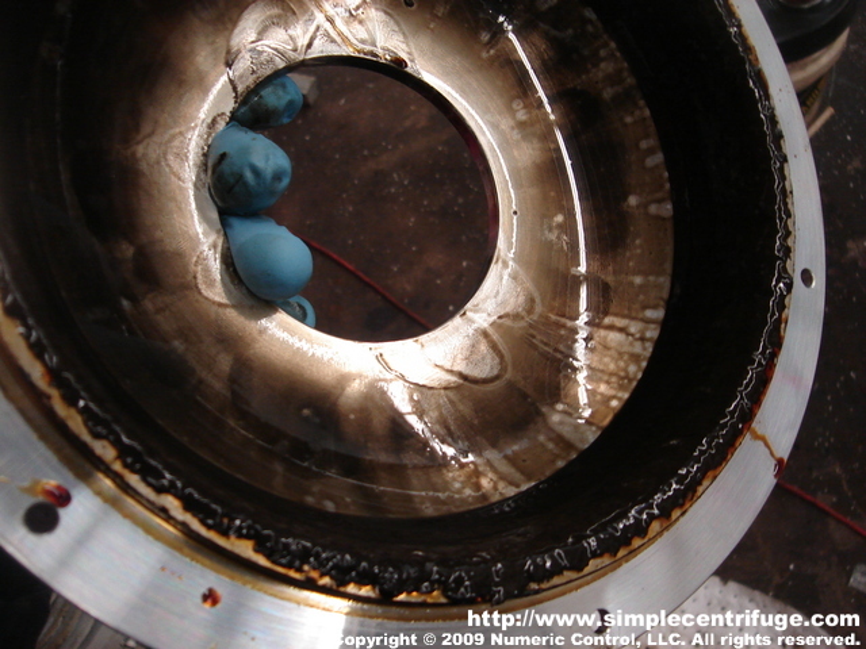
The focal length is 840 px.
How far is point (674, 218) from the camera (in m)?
0.132
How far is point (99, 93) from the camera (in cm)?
11.6
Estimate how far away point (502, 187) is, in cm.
13.8
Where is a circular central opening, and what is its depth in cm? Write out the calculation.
Location: (383, 206)
Opposite edges: (343, 65), (421, 333)
Size in pixels = √((421 − 343)² + (333 − 65)²) = 279 px
Physical size ≈ 6.7 cm
Depth = focal length × physical size / size in pixels = 840 × 6.7 / 279 = 20.2 cm
